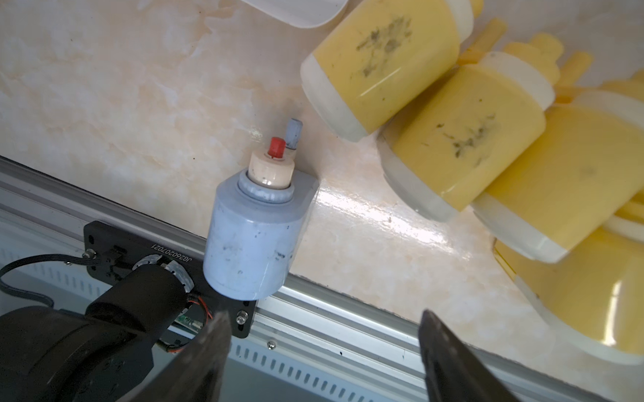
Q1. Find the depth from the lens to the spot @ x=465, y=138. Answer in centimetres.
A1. 10.2

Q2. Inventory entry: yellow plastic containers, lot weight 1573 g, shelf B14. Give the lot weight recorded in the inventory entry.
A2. 1573 g

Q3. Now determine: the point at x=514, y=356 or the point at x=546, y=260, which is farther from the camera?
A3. point at x=514, y=356

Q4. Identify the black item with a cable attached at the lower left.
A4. It looks like a black cylindrical device, possibly a motor or camera, mounted on a bracket.

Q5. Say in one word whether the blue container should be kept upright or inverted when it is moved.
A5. Upright

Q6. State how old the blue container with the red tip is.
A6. Can't tell from the photo.

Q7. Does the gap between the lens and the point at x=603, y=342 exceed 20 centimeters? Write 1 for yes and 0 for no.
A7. 0

